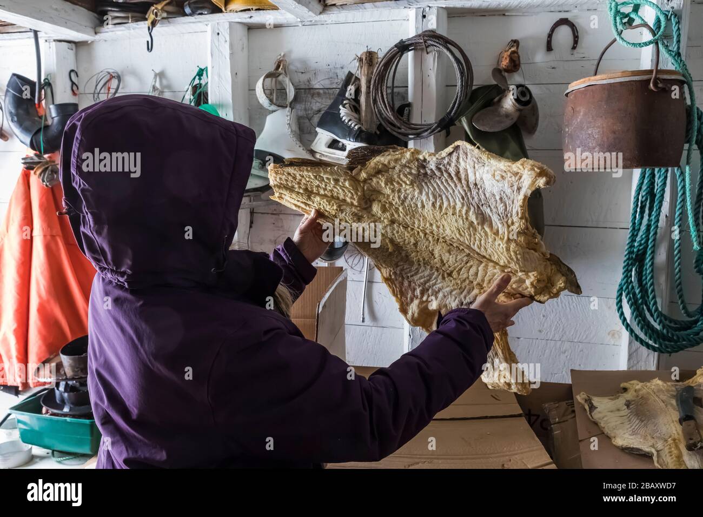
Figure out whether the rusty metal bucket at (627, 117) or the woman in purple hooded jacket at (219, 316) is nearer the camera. the woman in purple hooded jacket
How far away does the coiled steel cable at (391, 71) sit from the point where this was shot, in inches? 83.1 in
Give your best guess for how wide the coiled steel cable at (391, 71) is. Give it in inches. 10.0 in
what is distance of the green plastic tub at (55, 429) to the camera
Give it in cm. 209.4 cm
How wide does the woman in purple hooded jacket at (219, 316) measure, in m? 0.539 m
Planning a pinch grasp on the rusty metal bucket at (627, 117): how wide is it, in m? 0.296 m
